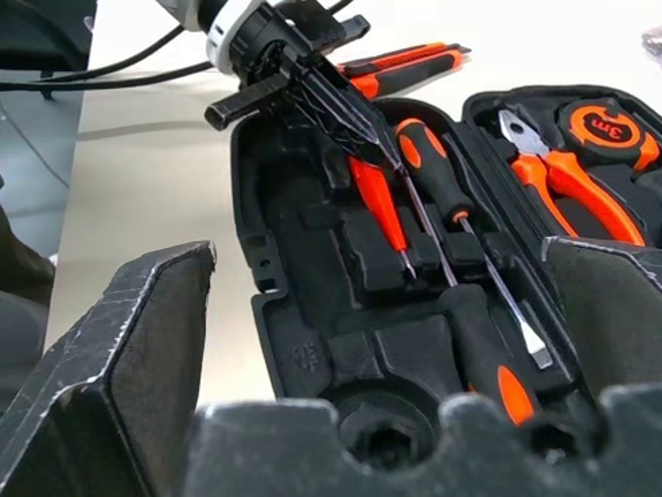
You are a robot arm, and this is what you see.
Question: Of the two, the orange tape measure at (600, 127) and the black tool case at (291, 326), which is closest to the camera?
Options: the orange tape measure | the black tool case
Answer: the black tool case

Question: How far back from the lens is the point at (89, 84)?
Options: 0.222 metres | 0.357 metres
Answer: 0.357 metres

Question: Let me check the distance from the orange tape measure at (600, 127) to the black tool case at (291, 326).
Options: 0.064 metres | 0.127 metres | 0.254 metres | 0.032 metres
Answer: 0.254 metres

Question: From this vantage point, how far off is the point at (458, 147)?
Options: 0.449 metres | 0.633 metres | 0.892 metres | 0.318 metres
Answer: 0.318 metres

